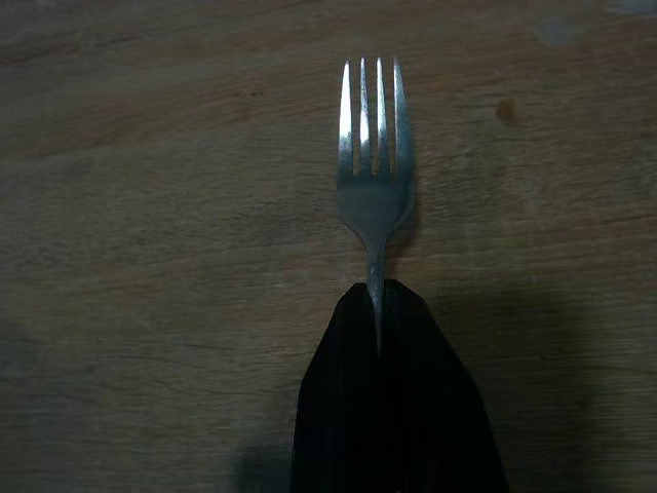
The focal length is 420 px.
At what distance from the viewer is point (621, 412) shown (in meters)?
0.093

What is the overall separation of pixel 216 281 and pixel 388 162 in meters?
0.062

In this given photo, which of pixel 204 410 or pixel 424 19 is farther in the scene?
pixel 424 19

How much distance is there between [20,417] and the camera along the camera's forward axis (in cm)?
11.6

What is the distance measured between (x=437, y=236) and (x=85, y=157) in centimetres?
14.3

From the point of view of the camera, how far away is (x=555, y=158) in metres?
0.127

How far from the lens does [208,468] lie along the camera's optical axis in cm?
10.1

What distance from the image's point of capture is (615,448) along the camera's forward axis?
0.297ft

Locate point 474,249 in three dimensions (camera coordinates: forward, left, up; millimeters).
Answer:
(117, -41, -2)

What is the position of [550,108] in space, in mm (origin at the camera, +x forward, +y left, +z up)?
(137, -73, 44)

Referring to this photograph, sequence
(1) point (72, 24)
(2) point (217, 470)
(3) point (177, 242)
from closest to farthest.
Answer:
(2) point (217, 470)
(3) point (177, 242)
(1) point (72, 24)

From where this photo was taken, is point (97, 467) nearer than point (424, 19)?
Yes

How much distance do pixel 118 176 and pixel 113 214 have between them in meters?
0.019

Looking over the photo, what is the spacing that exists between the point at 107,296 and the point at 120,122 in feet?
0.279

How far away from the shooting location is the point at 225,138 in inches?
6.24

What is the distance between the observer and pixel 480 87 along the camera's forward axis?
5.77 inches

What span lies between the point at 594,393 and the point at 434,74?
115mm

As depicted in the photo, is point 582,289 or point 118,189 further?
point 118,189

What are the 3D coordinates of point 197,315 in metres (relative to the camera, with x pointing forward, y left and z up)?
(0.121, 0.038, -0.022)

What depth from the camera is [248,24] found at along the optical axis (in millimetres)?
196

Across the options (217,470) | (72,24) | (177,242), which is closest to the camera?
(217,470)

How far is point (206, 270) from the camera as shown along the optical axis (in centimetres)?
12.8

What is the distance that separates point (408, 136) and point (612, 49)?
85 millimetres
